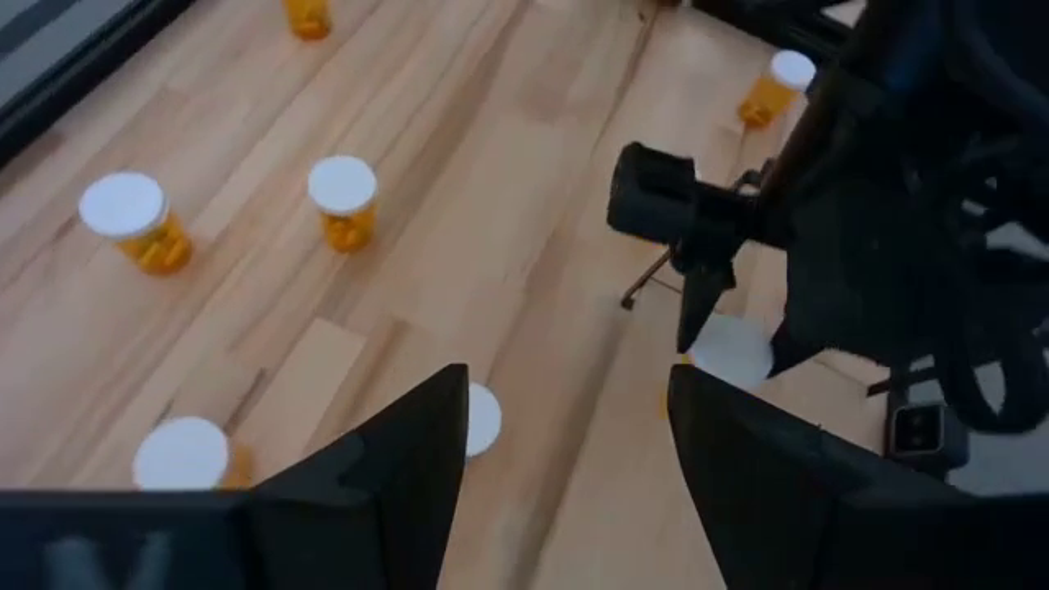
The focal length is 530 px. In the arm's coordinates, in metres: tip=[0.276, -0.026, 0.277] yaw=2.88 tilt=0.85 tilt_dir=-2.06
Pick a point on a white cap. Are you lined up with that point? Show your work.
White cap: at (122, 202)
Spot straight below the gripper: (441, 517)
Gap right in the picture ~ -0.218 m
Gap up in the picture ~ 0.172 m
Picture right, in the arm's axes = (cos(yaw), sin(yaw)) = (cos(2.88), sin(2.88)) = (-0.966, 0.259)
Picture up, in the arm's axes = (-sin(yaw), cos(yaw)) = (-0.259, -0.966)
Move = gap right * picture right + gap up * picture up = -0.218 * (-0.966, 0.259) + 0.172 * (-0.259, -0.966) = (0.166, -0.223) m
Goal = tip + move = (0.276, -0.026) + (0.166, -0.223) = (0.442, -0.249) m
Length of the move = sqrt(0.166**2 + (-0.223)**2) = 0.278 m
Lined up (within 0.02 m)? 0.278 >= 0.02, so no
